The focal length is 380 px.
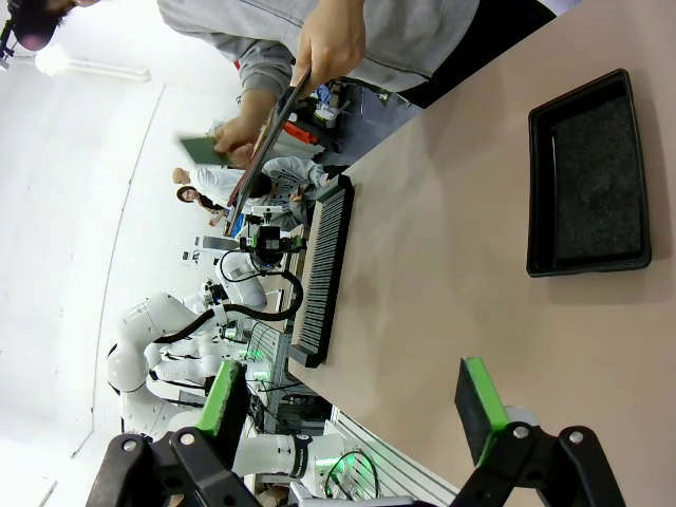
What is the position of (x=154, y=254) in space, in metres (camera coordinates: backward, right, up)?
(-4.952, -2.632, 0.111)

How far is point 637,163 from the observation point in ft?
0.791

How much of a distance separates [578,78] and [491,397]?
0.401 meters

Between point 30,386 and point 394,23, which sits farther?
point 30,386

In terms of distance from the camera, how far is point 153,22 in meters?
3.896

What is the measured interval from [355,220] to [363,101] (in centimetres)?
337.3

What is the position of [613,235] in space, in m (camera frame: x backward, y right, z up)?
(-0.271, 0.238, 0.023)

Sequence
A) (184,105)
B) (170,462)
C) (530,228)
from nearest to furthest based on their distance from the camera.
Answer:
(170,462)
(530,228)
(184,105)

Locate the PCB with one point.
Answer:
(198, 150)

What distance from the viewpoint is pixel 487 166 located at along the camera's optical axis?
475mm

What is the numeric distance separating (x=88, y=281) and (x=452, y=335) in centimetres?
543.9

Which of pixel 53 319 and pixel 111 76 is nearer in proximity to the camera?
pixel 53 319

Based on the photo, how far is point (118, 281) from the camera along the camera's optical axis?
184.83 inches

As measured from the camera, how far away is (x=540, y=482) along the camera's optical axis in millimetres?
86

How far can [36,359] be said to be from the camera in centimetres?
400.2

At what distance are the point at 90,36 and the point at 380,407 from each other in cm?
612.0

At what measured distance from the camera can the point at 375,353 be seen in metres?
0.666

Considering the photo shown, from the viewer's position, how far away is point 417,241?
0.614m
